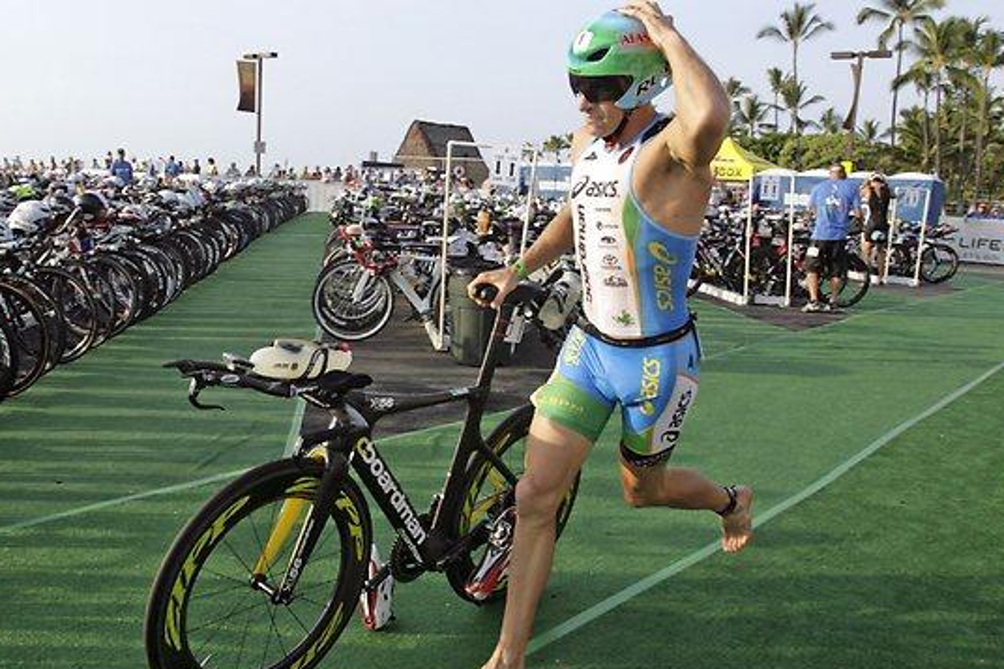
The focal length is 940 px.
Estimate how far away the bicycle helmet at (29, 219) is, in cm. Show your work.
Endpoints: (7, 217), (50, 217)
Physical span ≈ 37.2 cm
Span in pixels = 50 − 7 = 43 px
Distance from the camera = focal length × physical span / span in pixels = 940 × 37.2 / 43 = 813.2 cm
